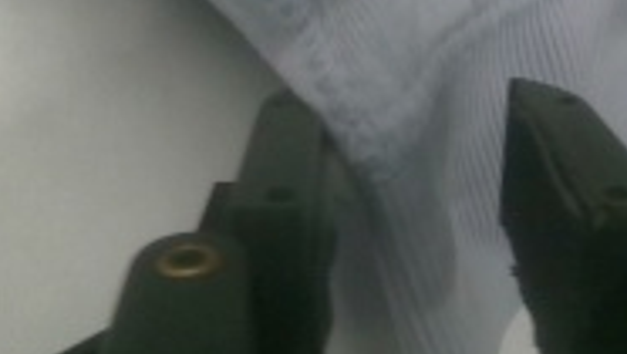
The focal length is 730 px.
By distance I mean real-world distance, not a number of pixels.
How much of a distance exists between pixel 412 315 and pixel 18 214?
0.06 metres

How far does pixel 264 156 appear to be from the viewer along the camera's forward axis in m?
0.08

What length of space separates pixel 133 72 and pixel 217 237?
0.07m

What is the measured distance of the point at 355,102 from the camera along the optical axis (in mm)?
99

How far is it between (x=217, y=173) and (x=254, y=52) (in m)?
0.03

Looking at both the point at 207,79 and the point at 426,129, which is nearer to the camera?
the point at 426,129

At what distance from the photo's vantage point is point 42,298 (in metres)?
0.12

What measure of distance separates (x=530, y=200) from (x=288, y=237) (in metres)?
0.03

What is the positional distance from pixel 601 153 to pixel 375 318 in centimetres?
5.5

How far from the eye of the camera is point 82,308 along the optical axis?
12.1 centimetres

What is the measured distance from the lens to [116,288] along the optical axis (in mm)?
123

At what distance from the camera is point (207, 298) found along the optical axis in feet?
0.22

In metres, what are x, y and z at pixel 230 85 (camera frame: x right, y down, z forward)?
(-0.015, -0.017, 0.138)

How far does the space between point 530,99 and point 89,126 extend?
0.07 metres

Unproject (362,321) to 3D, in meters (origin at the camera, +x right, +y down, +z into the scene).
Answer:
(0.008, 0.024, 0.124)

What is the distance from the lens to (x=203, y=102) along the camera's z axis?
0.14 metres

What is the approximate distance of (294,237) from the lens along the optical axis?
0.242ft

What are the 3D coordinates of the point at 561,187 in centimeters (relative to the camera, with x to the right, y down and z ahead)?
(2.7, 0.1, 7.8)

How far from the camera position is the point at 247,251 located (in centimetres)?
7.4
